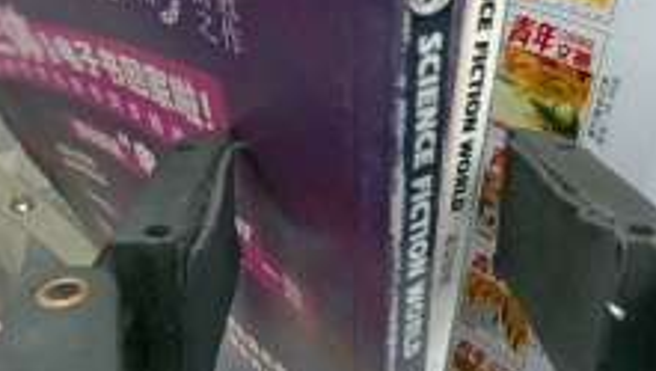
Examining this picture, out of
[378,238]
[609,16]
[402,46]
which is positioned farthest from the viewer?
[609,16]

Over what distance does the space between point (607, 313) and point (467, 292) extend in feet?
0.416

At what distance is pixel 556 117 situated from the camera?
15.0cm

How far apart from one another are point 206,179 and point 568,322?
0.169 feet

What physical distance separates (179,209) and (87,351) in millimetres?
23

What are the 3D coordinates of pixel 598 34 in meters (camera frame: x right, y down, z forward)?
(0.057, -0.032, 0.134)

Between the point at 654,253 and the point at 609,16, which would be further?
the point at 609,16

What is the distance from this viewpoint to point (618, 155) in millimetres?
142

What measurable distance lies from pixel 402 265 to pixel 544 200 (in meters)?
0.022

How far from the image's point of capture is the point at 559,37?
0.463 ft

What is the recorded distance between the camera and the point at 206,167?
9.0cm

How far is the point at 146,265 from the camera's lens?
7.2cm

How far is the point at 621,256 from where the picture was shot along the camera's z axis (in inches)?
2.88

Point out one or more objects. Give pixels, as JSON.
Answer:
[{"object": "purple Science Fiction World magazine", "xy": [283, 72]}]

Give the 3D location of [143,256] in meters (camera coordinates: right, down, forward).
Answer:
(-0.020, 0.008, 0.072)

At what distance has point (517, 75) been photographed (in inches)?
6.03

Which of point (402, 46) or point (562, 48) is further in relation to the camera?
point (562, 48)

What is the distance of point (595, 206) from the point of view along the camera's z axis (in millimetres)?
80
